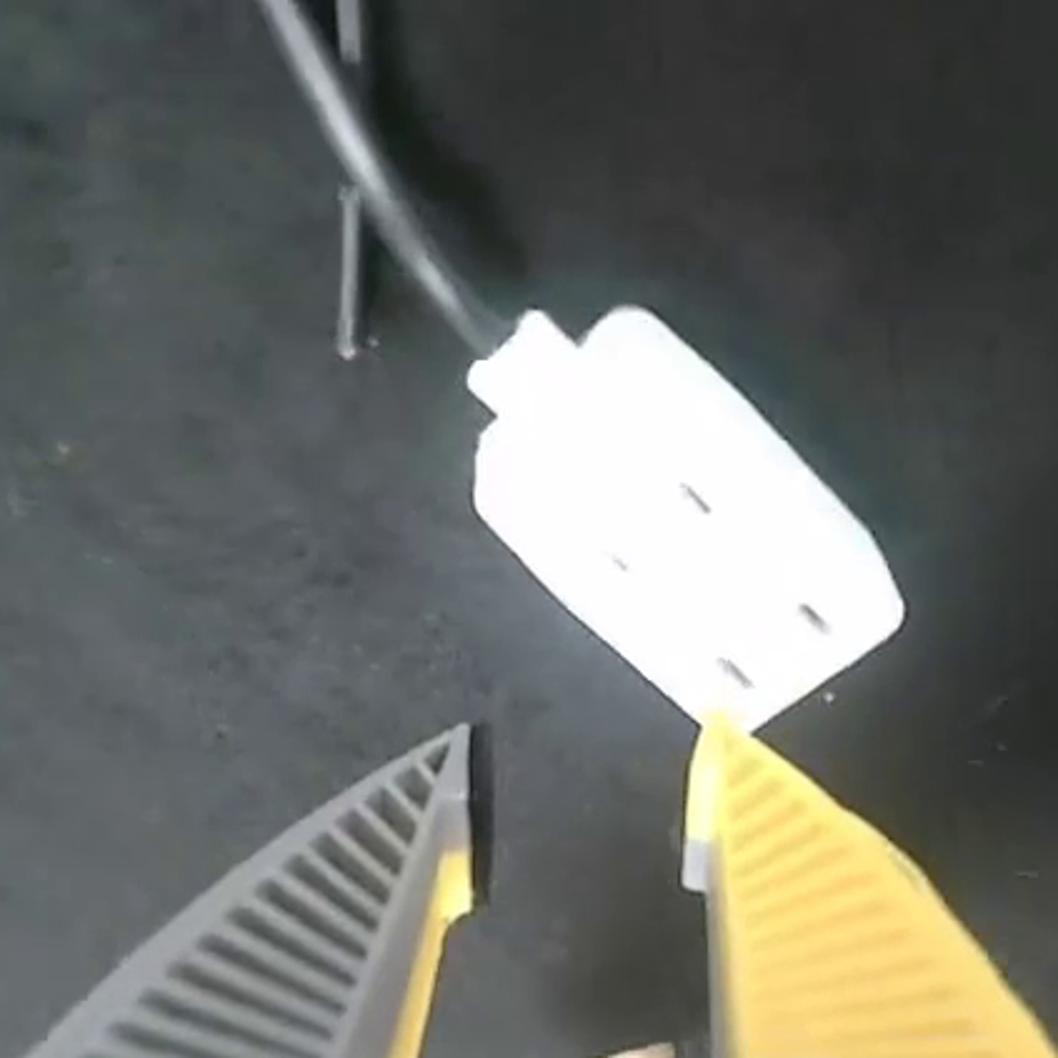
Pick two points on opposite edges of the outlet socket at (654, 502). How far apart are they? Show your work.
Actual size ~ 5.9 cm
Opposite edges: (505, 342), (822, 683)
Size in the image = sqrt((822 - 505)**2 + (683 - 342)**2) = 466 px
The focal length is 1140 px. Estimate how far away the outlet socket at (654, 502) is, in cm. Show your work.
Depth = focal length * actual size / size in the image = 1140 * 5.9 / 466 = 14.4 cm
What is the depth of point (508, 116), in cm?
12.7
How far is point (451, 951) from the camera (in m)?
0.19
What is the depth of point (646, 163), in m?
0.13
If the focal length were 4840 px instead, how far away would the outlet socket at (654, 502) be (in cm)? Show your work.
Depth = focal length * actual size / size in the image = 4840 * 5.9 / 466 = 61.3 cm
